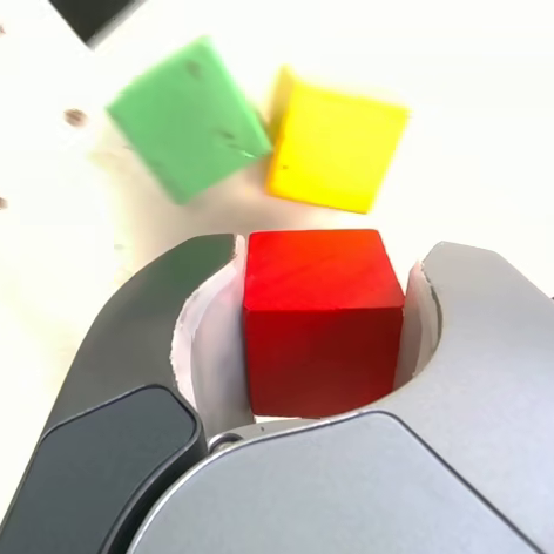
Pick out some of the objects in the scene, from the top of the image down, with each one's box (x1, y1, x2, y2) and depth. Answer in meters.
1. green cube: [107, 38, 271, 203], 0.149 m
2. yellow cube: [268, 80, 408, 214], 0.156 m

